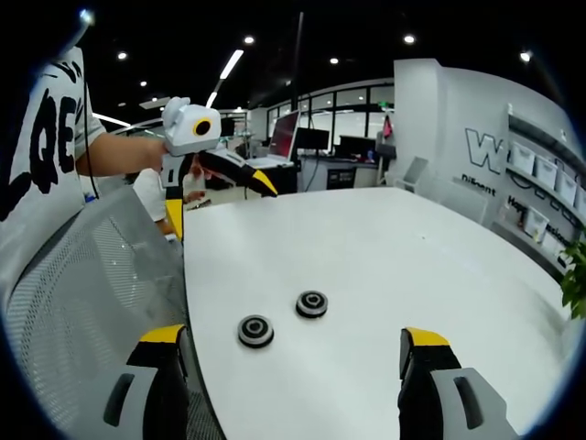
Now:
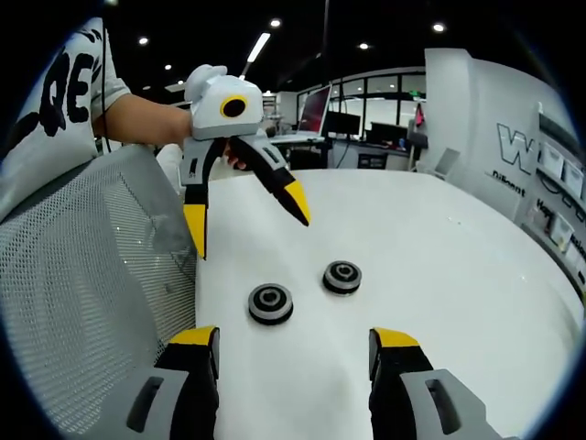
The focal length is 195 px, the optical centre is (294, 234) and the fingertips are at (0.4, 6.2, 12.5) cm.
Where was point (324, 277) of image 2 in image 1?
[297, 305]
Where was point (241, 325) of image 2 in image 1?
[232, 349]
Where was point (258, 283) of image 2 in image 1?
[244, 315]
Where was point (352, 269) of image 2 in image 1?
[319, 298]
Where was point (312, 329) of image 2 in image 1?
[291, 349]
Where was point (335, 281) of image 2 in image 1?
[306, 309]
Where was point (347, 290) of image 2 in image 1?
[316, 315]
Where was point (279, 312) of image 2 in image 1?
[263, 338]
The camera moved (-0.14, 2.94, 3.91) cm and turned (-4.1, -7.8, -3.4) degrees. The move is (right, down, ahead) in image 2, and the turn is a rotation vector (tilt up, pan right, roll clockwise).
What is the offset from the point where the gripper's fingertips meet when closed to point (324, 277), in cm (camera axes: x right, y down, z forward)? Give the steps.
Match in image 1: (297, 305)
Lens distortion: too large to triangulate
Estimated depth ~ 21.0 cm
Right of the camera ~ 3.3 cm
Down from the camera ~ 4.8 cm
Offset = (right, down, depth) - fingertips = (3.3, 4.8, 21.0) - (0.4, 6.2, 12.5) = (2.9, -1.4, 8.5) cm
Is that point where the fingertips would close? no
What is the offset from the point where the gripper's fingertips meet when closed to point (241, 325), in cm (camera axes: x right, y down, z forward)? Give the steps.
Match in image 1: (232, 349)
Lens distortion: too large to triangulate
Estimated depth ~ 16.5 cm
Right of the camera ~ -5.1 cm
Down from the camera ~ 8.7 cm
Offset = (right, down, depth) - fingertips = (-5.1, 8.7, 16.5) - (0.4, 6.2, 12.5) = (-5.5, 2.5, 4.0) cm
Is that point where the fingertips would close? no
